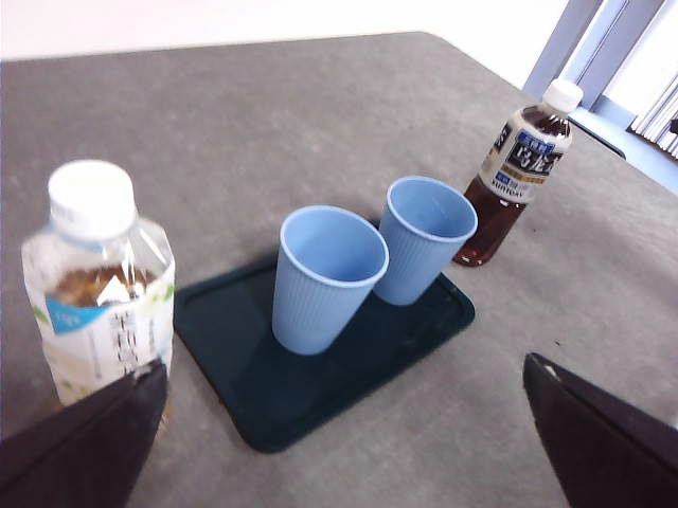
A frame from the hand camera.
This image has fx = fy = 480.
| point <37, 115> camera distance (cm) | 54 |
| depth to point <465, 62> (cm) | 102 |
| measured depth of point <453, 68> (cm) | 98 |
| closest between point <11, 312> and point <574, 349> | point <11, 312> |
